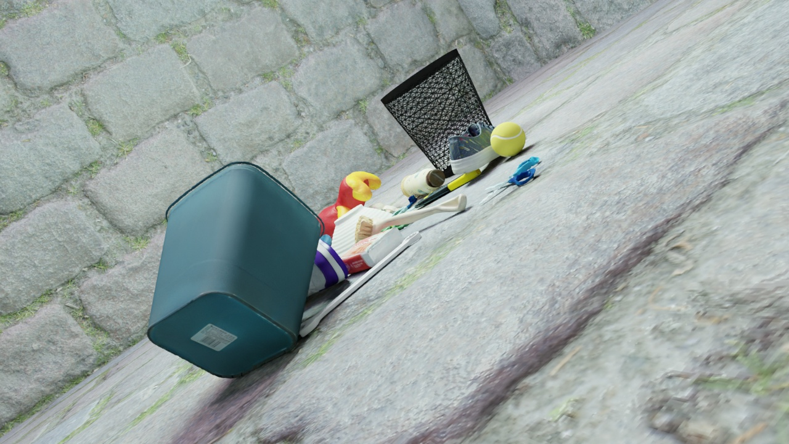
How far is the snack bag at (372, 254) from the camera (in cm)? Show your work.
Edges: (345, 265), (402, 234)
Actual size across the line of sight: about 10.9 cm
Size in pixels = sqrt((402 - 345)^2 + (265 - 234)^2) = 65 px
Focal length: about 570 px
Depth = focal length * actual size / size in pixels = 570 * 10.9 / 65 = 95.6 cm
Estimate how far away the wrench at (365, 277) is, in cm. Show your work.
Edges: (299, 334), (418, 231)
Actual size across the line of sight: about 23.5 cm
Size in pixels = sqrt((418 - 299)^2 + (334 - 231)^2) = 157 px
Depth = focal length * actual size / size in pixels = 570 * 23.5 / 157 = 85.3 cm
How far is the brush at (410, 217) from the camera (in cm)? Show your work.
Edges: (354, 231), (466, 197)
Actual size across the line of sight: about 20.1 cm
Size in pixels = sqrt((466 - 354)^2 + (231 - 197)^2) = 117 px
Depth = focal length * actual size / size in pixels = 570 * 20.1 / 117 = 97.9 cm
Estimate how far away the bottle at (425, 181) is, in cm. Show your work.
Edges: (402, 191), (444, 174)
Actual size across the line of sight: about 10.6 cm
Size in pixels = sqrt((444 - 402)^2 + (191 - 174)^2) = 45 px
Depth = focal length * actual size / size in pixels = 570 * 10.6 / 45 = 134.3 cm
